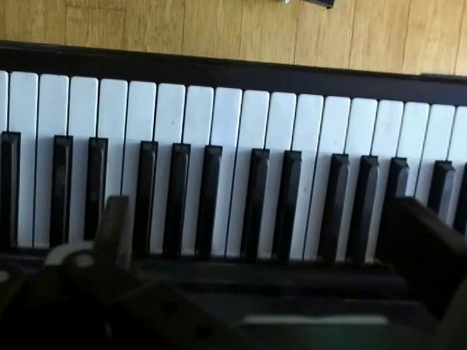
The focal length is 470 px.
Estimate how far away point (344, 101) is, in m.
0.400
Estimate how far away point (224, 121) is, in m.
0.396
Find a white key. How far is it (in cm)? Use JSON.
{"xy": [198, 94], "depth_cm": 39.1}
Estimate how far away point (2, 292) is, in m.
0.102
